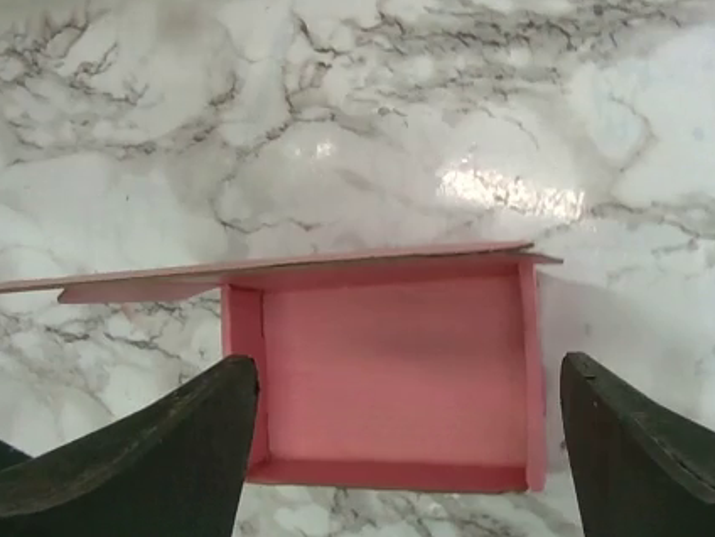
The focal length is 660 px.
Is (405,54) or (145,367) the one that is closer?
(405,54)

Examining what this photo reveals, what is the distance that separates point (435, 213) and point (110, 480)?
0.665 feet

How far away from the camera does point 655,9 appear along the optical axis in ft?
0.782

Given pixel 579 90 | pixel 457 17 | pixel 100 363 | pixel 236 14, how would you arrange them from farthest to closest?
pixel 100 363 → pixel 236 14 → pixel 457 17 → pixel 579 90

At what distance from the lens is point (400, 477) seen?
263 millimetres

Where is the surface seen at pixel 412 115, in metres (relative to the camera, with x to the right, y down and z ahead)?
(0.023, -0.064, 0.279)

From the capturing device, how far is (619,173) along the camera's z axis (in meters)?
0.240

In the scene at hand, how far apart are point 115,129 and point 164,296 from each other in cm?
9.3

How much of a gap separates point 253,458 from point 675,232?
196 millimetres

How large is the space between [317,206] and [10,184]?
189 millimetres

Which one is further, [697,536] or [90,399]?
[90,399]

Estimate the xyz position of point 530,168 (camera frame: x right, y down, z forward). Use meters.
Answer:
(0.068, -0.039, 0.256)

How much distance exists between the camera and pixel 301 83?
0.304m

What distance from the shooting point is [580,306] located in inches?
9.59

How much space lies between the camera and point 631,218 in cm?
23.7

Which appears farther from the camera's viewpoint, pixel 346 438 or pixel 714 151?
pixel 346 438

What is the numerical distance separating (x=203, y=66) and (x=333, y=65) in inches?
2.77

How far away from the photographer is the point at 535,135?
25.5 centimetres

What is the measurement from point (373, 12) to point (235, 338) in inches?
5.99

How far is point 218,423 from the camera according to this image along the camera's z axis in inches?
4.89

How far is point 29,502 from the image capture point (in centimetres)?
7.6

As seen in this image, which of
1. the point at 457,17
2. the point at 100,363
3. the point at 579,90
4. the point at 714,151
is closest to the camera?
the point at 714,151

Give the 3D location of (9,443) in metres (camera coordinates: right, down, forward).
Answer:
(-0.183, 0.093, 0.369)
